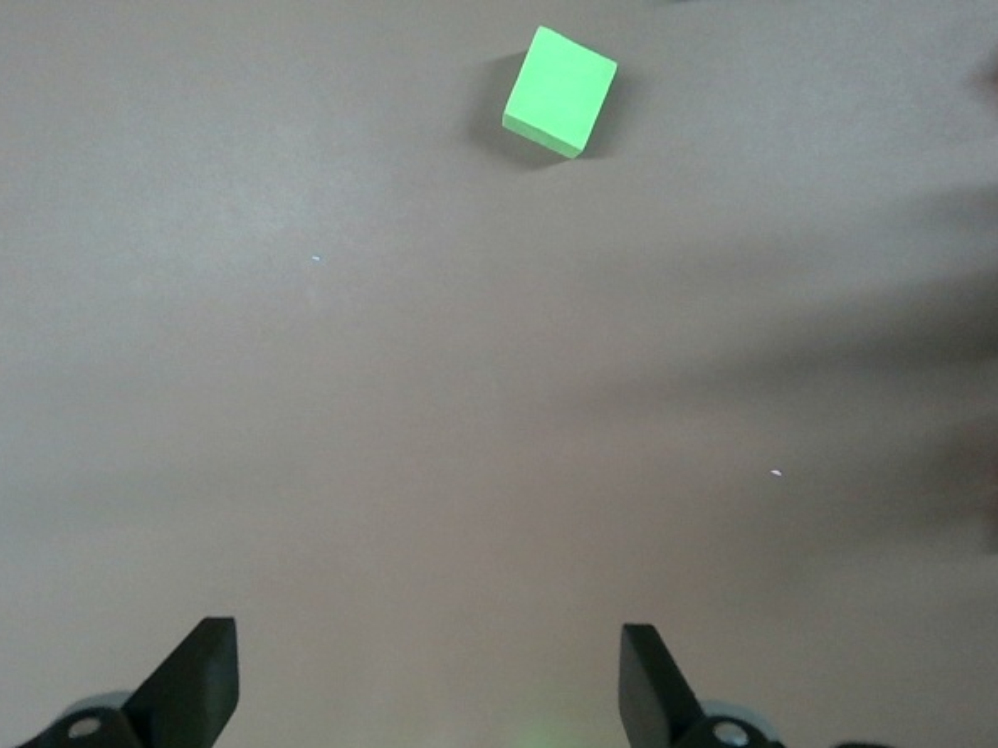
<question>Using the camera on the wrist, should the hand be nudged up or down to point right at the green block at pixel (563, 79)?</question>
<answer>up</answer>
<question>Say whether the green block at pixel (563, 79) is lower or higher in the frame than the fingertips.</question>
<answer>higher</answer>
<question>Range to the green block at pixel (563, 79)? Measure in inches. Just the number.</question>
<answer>17.2</answer>
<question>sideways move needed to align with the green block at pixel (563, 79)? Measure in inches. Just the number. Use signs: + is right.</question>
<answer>2.9</answer>
